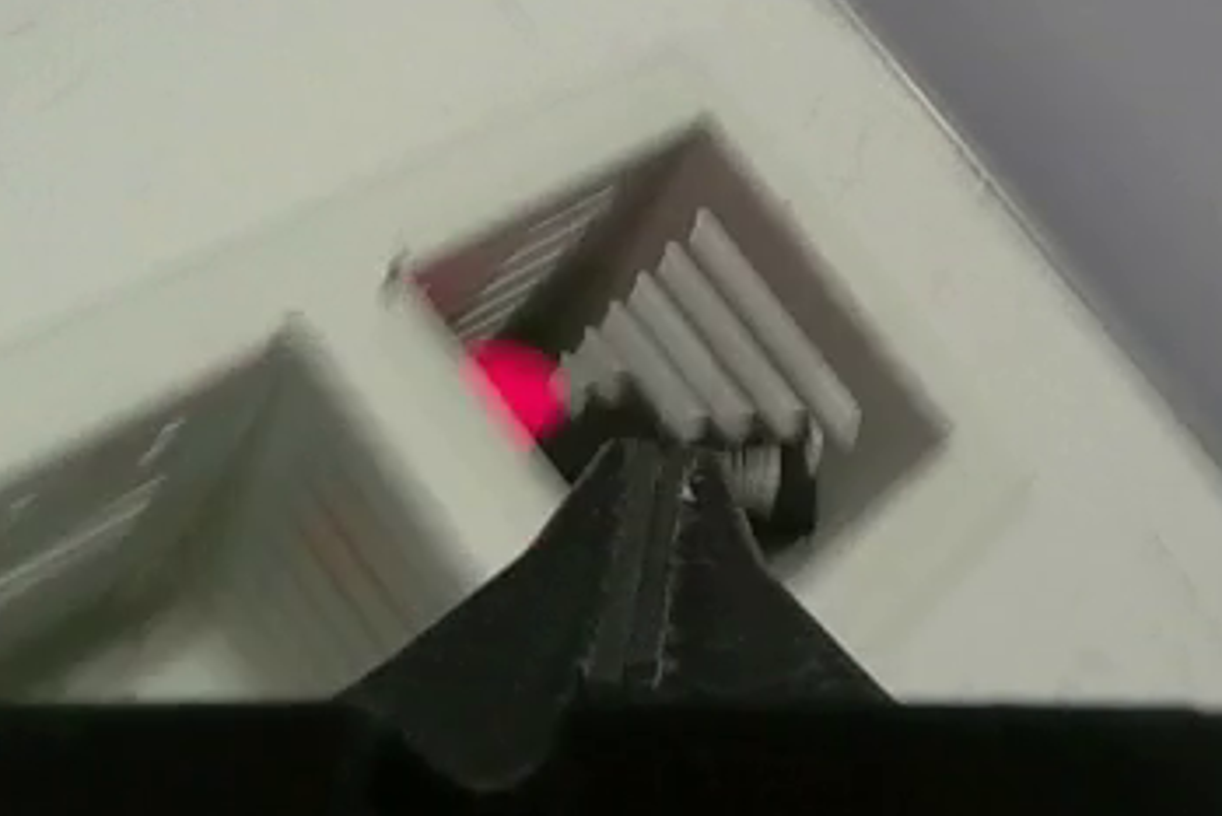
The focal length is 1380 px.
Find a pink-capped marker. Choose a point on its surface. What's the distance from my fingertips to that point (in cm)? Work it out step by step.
Where the fingertips would meet: at (662, 480), depth ≈ 14.9 cm
Pink-capped marker: at (519, 393), depth ≈ 20.9 cm
Ahead = object depth - fingertip depth = 20.9 - 14.9 = 6.0 cm
Right of the fingertips ≈ -2.4 cm
Down from the fingertips ≈ -0.6 cm
Straight-line distance = sqrt(ahead^2 + right^2 + down^2) = sqrt(6.0^2 + (-2.4)^2 + (-0.6)^2) = 6.5 cm
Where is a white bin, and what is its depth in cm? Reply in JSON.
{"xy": [828, 365], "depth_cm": 25.5}
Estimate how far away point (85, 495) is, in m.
0.179
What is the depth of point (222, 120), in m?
0.350
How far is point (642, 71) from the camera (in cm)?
24.6
